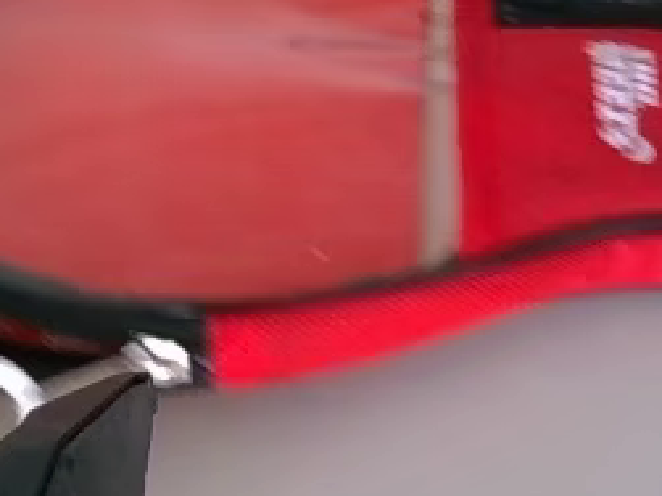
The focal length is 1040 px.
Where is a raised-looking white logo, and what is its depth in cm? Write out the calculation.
Location: (626, 98)
Endpoints: (595, 103), (658, 99)
Apparent size = √((658 - 595)² + (103 - 99)²) = 63 px
Actual size ≈ 1.6 cm
Distance from the camera = focal length × actual size / apparent size = 1040 × 1.6 / 63 = 26.4 cm
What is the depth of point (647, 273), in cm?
24.0
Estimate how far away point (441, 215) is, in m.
0.251
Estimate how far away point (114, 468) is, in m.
0.109
